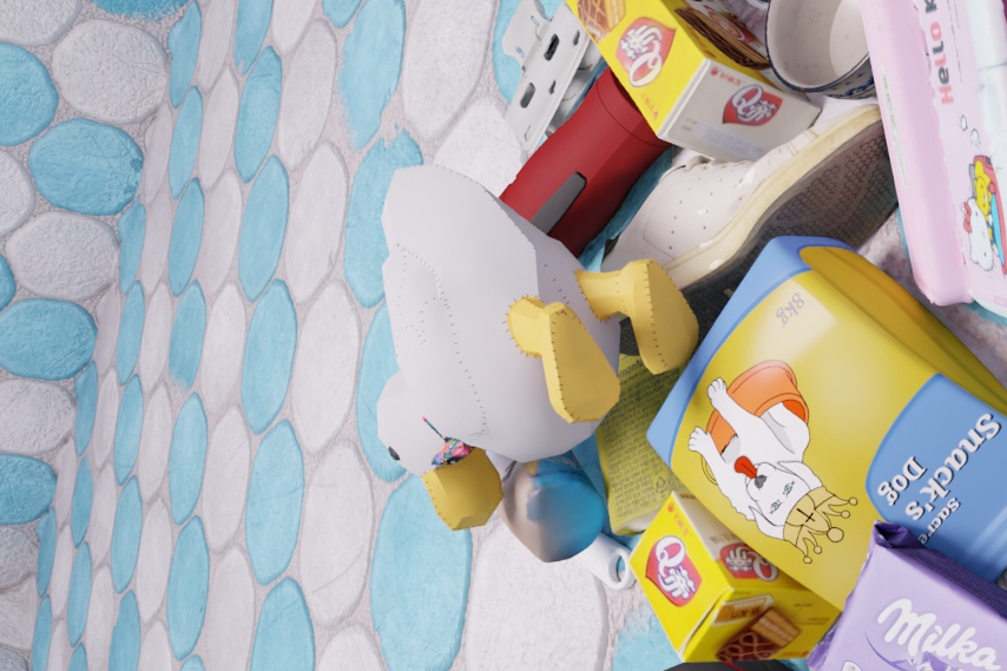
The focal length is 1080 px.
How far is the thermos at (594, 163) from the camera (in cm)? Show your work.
Opposite edges: (627, 92), (525, 219)
Actual size across the line of sight ~ 13.2 cm
Size in pixels = sqrt((627 - 525)**2 + (219 - 92)**2) = 163 px
Distance = focal length * actual size / size in pixels = 1080 * 13.2 / 163 = 87.5 cm
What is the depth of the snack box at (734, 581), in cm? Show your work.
Opposite edges: (643, 533), (805, 658)
Actual size across the line of sight ~ 12.5 cm
Size in pixels = sqrt((805 - 643)**2 + (658 - 533)**2) = 205 px
Distance = focal length * actual size / size in pixels = 1080 * 12.5 / 205 = 65.9 cm
